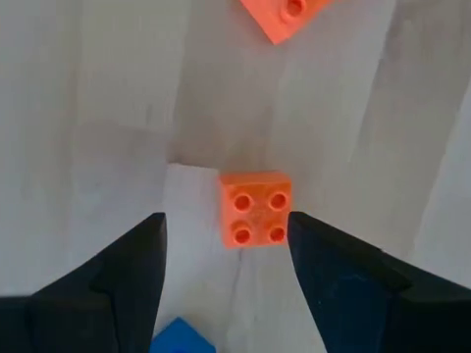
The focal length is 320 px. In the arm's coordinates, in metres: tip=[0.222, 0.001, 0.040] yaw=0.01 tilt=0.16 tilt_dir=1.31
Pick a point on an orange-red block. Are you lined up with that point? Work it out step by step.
Orange-red block: at (254, 191)
Going straight down, the gripper lands at: (210, 190)
Gap right in the image ≈ 0.017 m
Gap up in the image ≈ 0.005 m
Image right, in the arm's axes = (cos(yaw), sin(yaw)) = (cos(0.01), sin(0.01)) = (1.000, 0.010)
Image up, in the arm's axes = (-sin(yaw), cos(yaw)) = (-0.010, 1.000)
Move = gap right × image right + gap up × image up = 0.017 × (1.000, 0.010) + 0.005 × (-0.010, 1.000) = (0.017, 0.005) m
Target = tip + move = (0.222, 0.001) + (0.017, 0.005) = (0.239, 0.006) m
Distance to move = √(0.017² + 0.005²) = 0.018 m
Lined up (within 0.02 m)? 0.018 < 0.02, so yes
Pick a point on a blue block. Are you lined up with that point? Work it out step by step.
Blue block: at (179, 339)
Going straight down, the gripper lands at: (210, 190)
Gap right in the image ≈ -0.017 m
Gap up in the image ≈ -0.086 m
Image right, in the arm's axes = (cos(yaw), sin(yaw)) = (cos(0.01), sin(0.01)) = (1.000, 0.010)
Image up, in the arm's axes = (-sin(yaw), cos(yaw)) = (-0.010, 1.000)
Move = gap right × image right + gap up × image up = -0.017 × (1.000, 0.010) + (-0.086) × (-0.010, 1.000) = (-0.016, -0.086) m
Target = tip + move = (0.222, 0.001) + (-0.016, -0.086) = (0.206, -0.085) m
Distance to move = √((-0.016)² + (-0.086)²) = 0.087 m
Lined up (within 0.02 m)? 0.087 ≥ 0.02, so no
